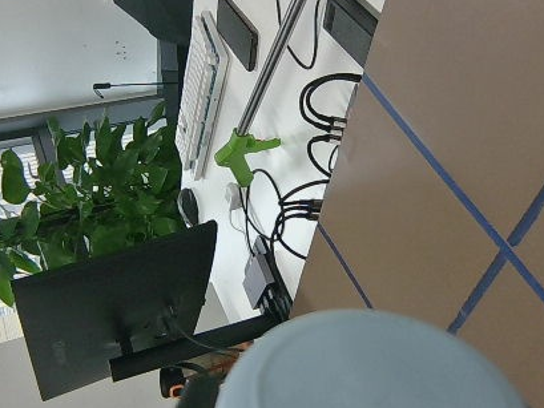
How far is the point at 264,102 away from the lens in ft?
3.49

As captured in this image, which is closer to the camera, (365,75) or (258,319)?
(365,75)

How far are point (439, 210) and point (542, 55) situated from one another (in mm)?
187

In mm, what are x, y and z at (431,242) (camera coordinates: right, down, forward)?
(154, 37, 594)

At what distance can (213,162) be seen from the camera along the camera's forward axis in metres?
1.40

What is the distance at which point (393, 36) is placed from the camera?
571 mm

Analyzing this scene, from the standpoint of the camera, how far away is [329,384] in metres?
0.12

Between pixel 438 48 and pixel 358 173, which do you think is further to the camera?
pixel 358 173

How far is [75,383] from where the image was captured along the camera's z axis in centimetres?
122.7

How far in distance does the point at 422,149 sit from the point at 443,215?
0.213 feet

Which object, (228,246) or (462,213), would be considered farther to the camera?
(228,246)

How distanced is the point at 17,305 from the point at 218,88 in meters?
0.55

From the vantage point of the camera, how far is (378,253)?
2.258ft

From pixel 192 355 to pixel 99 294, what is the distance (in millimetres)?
234

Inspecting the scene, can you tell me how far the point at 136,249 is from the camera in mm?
955

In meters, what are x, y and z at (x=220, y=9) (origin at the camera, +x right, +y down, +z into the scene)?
(-0.095, -0.357, 1.128)

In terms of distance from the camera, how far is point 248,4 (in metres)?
1.03

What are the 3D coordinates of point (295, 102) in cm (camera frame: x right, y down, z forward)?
(3.7, -15.7, 95.4)

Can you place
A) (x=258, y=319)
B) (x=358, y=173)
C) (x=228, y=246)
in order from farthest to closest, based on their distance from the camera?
(x=228, y=246) → (x=258, y=319) → (x=358, y=173)

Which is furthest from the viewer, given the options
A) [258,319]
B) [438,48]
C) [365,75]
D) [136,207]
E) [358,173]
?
[136,207]

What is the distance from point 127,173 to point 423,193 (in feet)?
8.38

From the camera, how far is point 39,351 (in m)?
1.07

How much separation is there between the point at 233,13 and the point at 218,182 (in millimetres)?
422
